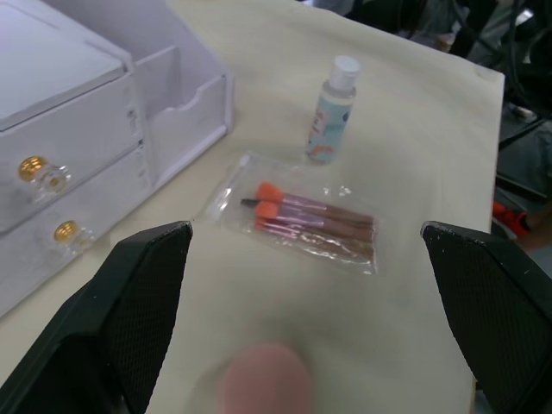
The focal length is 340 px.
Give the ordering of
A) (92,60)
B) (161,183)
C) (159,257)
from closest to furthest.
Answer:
(159,257), (92,60), (161,183)

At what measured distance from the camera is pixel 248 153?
1.181 ft

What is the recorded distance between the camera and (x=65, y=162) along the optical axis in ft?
0.63

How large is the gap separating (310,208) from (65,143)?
200 millimetres

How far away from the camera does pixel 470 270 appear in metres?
0.08

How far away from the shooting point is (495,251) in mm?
72

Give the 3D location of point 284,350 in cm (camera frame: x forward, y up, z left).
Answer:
(21.4, -9.4, -0.6)

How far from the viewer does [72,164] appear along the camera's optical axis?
0.20 m

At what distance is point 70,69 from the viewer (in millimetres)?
193

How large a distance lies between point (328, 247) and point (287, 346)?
3.59 inches

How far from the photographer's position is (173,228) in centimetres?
9.0

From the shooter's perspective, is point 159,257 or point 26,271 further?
point 26,271

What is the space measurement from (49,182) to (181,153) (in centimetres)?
13.0

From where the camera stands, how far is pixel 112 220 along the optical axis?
25.4cm

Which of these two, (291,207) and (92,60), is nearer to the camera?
(92,60)

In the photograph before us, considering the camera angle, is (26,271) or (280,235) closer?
(26,271)

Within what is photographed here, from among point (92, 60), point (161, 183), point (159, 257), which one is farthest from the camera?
point (161, 183)

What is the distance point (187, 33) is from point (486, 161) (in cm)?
36.2

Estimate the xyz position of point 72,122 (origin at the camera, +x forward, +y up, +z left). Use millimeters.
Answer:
(188, 45, 113)

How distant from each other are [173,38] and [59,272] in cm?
22.8

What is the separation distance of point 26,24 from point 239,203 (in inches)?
7.85

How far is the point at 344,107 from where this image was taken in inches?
12.35

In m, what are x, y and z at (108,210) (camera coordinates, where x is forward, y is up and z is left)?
(0.243, -0.006, 0.120)
